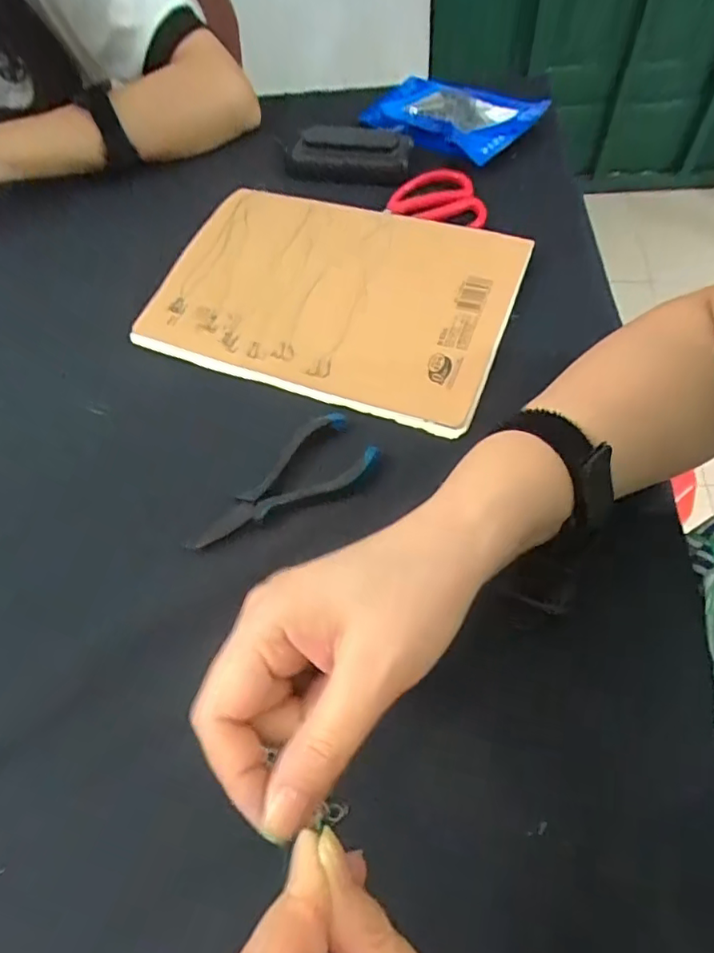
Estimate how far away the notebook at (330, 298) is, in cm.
43.2
